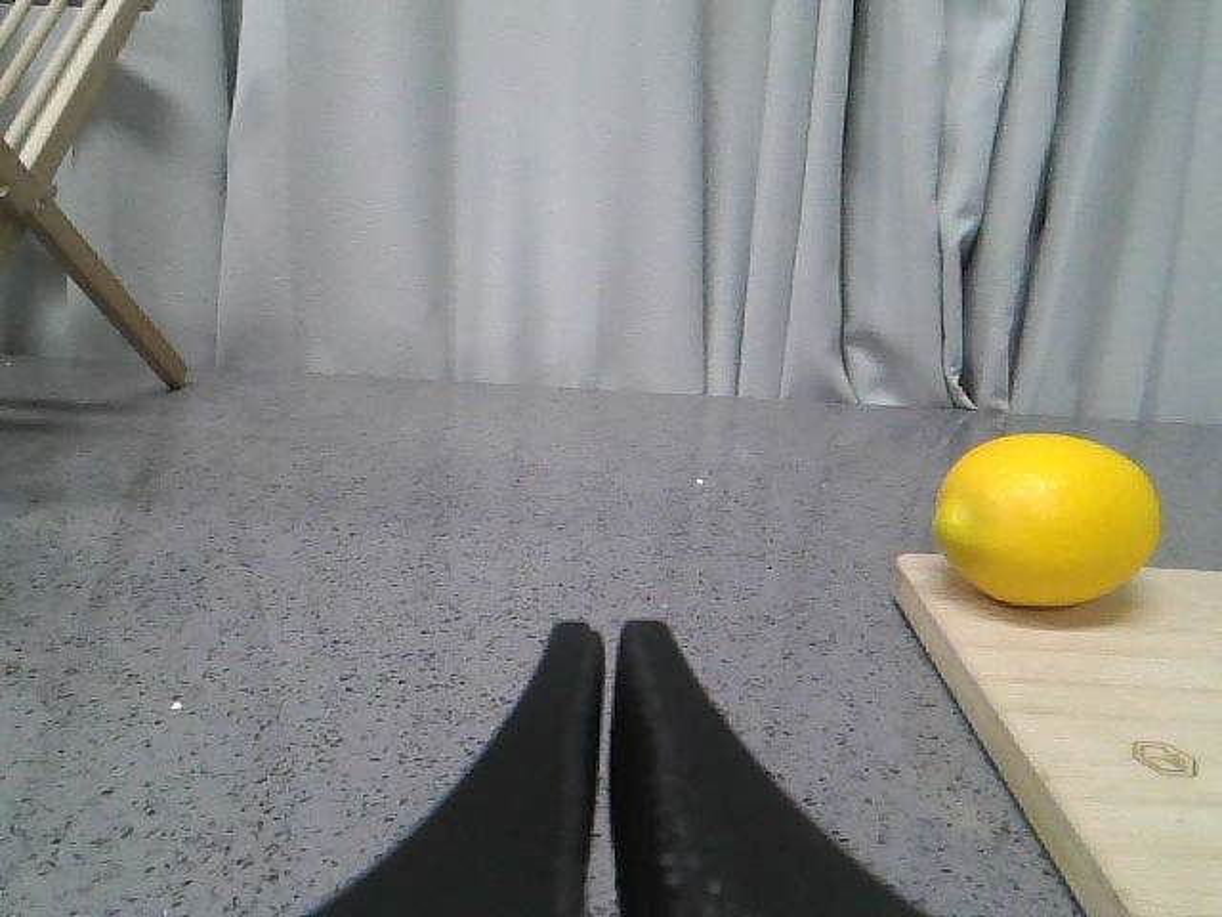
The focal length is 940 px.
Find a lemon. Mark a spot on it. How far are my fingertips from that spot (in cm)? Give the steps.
Where the fingertips would meet: at (609, 688), depth ≈ 11.6 cm
Lemon: at (1049, 518), depth ≈ 33.3 cm
Ahead = object depth − fingertip depth = 33.3 − 11.6 = 21.7 cm
Right of the fingertips ≈ 15.4 cm
Down from the fingertips ≈ 0.1 cm
Straight-line distance = √(ahead² + right² + down²) = √(21.7² + 15.4² + 0.1²) = 26.6 cm
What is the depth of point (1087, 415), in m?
0.746
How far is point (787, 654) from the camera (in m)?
0.357
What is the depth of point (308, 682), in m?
0.323
